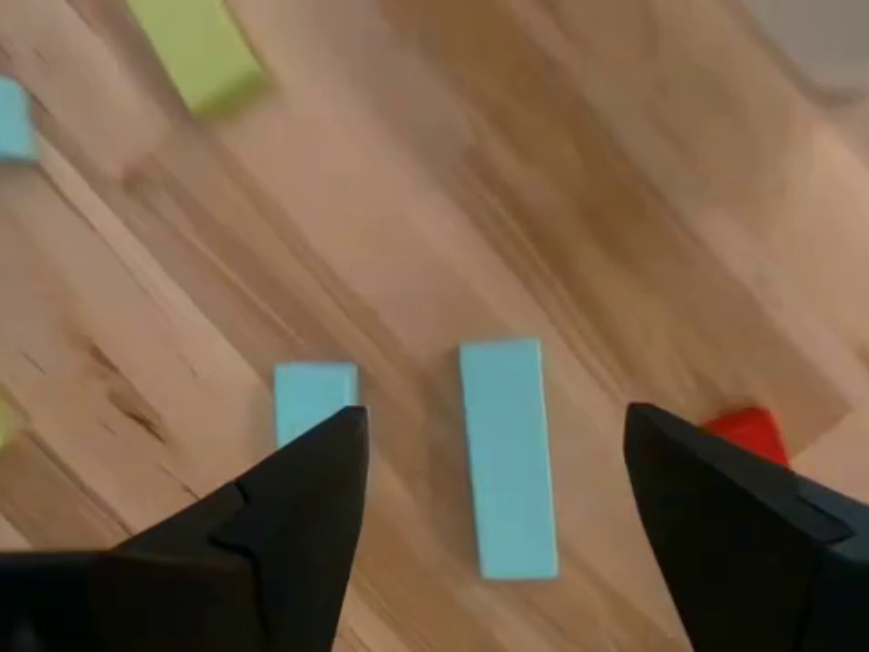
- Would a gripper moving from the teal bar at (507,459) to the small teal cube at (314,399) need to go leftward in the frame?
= yes
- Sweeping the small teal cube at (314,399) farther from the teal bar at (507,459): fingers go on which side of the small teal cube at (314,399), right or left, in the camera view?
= right
